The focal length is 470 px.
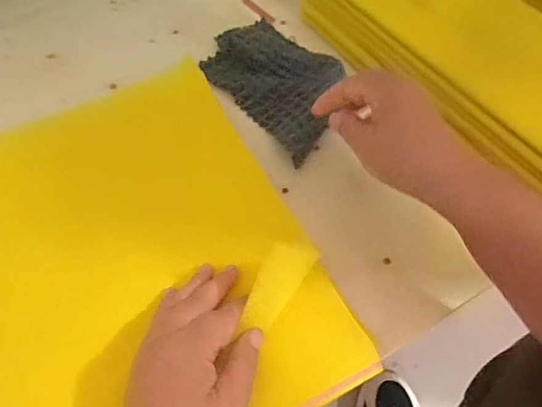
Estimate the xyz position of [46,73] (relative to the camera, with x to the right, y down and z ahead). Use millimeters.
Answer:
(-244, -141, 510)

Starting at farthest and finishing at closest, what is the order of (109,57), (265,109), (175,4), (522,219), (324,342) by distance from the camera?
(175,4) → (109,57) → (265,109) → (324,342) → (522,219)

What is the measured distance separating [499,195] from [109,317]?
306mm

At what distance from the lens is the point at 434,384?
0.743 metres

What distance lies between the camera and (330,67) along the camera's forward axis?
1.560ft

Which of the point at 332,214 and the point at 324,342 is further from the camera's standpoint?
the point at 332,214

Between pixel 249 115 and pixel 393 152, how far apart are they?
194 millimetres

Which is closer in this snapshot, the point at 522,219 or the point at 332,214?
the point at 522,219

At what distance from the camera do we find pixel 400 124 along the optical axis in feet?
1.044

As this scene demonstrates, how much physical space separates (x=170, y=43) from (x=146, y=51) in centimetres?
3.0

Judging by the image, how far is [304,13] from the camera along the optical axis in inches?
21.68

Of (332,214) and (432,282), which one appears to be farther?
(332,214)

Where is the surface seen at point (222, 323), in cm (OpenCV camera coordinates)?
(-3.0, 7.4, 28.8)

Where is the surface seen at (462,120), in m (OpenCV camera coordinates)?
(0.172, -0.074, 0.420)

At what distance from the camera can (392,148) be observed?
1.052 ft

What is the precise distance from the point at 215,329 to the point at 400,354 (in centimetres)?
57.6

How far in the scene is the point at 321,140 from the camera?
0.449 metres

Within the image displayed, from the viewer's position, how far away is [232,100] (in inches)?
19.09

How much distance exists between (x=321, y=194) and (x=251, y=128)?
0.102m

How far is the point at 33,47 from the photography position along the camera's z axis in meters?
0.533

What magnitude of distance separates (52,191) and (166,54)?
0.215 metres

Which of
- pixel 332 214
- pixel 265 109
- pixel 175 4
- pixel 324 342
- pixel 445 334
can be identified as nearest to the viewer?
pixel 324 342

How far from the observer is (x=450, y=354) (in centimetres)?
73.6
